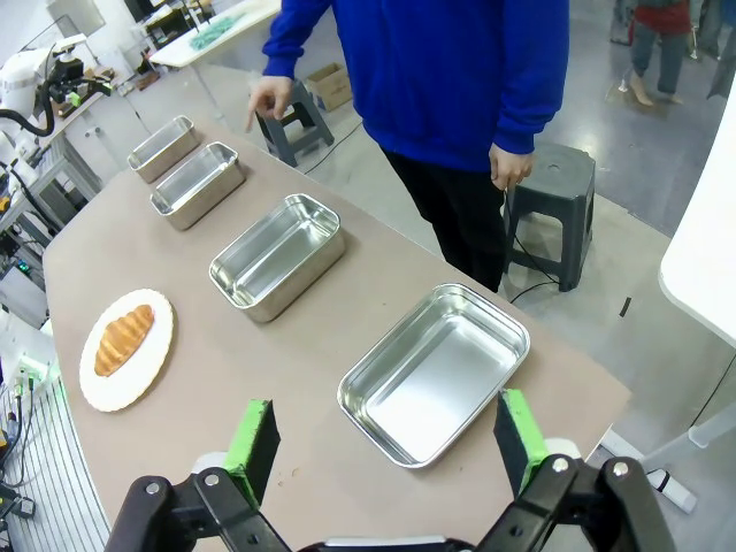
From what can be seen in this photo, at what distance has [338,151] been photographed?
226.4 cm

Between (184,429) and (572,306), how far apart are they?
1.29m

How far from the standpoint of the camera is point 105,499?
0.45m

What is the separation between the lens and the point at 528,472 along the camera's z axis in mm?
97

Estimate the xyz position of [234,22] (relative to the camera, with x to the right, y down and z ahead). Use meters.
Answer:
(-0.592, -1.150, 1.511)

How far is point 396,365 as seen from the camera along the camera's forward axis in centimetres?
46.4

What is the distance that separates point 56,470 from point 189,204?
662mm

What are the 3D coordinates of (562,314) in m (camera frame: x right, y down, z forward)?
(0.677, 0.105, 1.344)

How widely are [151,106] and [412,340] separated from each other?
421.2cm

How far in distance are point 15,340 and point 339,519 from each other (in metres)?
0.90

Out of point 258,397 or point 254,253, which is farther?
point 254,253

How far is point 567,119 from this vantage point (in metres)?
1.91

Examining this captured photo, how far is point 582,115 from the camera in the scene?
1891 millimetres

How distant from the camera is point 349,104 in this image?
8.364ft

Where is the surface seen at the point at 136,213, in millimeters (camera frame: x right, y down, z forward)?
(-525, -160, 831)

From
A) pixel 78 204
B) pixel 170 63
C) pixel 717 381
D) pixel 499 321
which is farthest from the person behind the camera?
pixel 78 204

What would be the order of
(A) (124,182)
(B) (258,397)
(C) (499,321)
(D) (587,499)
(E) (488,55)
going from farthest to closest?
(A) (124,182) → (E) (488,55) → (B) (258,397) → (C) (499,321) → (D) (587,499)

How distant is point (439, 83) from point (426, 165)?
0.871 feet

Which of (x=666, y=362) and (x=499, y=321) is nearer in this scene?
(x=499, y=321)

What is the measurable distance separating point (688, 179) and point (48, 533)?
2576mm

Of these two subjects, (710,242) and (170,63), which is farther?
(170,63)

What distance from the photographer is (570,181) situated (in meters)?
1.16

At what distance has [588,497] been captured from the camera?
8.4 cm
